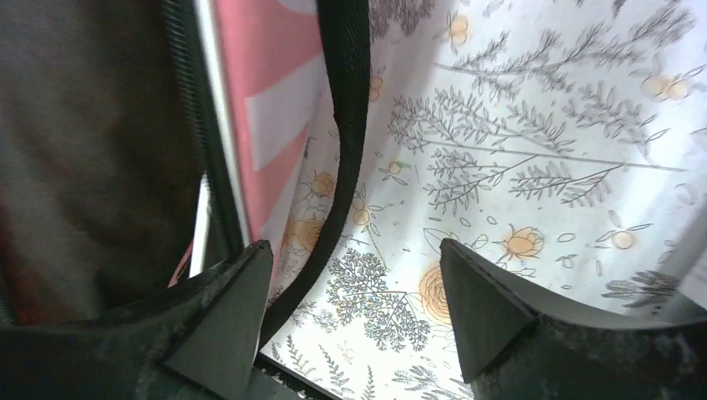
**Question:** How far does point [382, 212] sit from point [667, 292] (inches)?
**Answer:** about 6.2 in

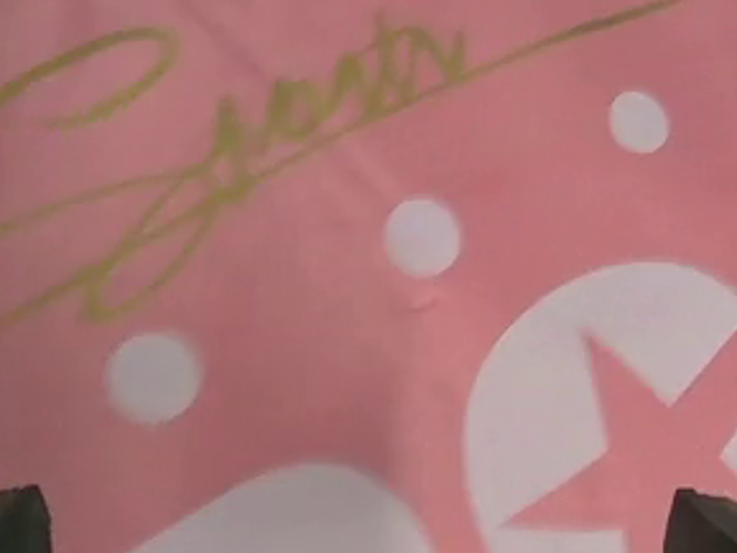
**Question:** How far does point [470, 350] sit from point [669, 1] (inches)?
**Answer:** about 4.1 in

